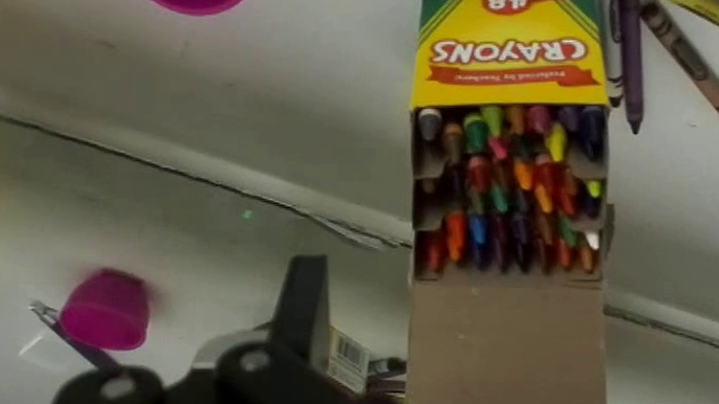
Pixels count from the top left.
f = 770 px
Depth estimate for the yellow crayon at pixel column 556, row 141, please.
10.9 inches.
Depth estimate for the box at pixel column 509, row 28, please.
12.1 inches.
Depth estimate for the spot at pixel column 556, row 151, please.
10.8 inches.
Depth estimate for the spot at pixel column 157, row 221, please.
19.2 inches.
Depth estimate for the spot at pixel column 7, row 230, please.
20.3 inches.
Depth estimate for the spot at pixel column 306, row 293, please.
5.4 inches.
